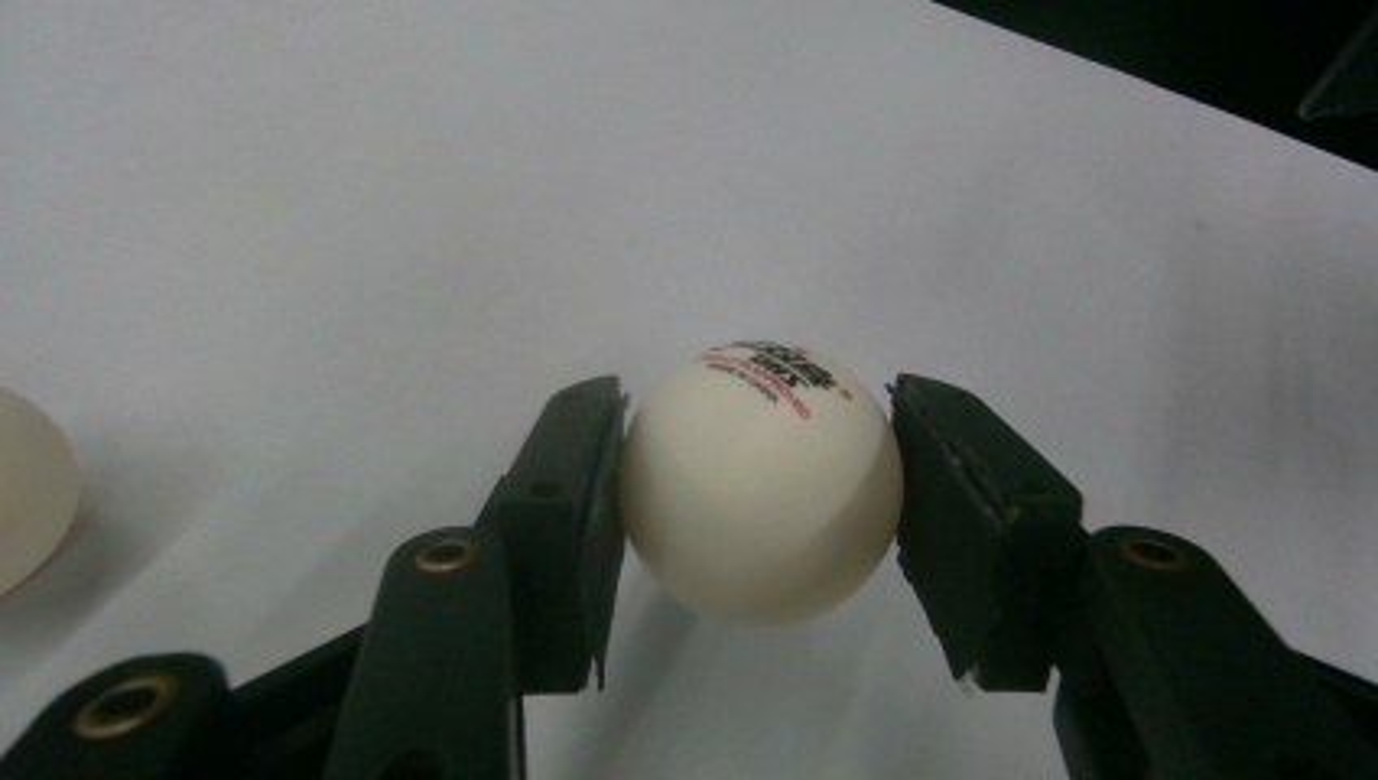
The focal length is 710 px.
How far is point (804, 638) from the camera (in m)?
0.13
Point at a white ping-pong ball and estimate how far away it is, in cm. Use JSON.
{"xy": [762, 495], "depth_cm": 7.2}
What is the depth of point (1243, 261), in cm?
22.2
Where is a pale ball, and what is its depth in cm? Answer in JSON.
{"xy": [27, 489], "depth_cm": 10.8}
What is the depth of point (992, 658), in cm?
7.1
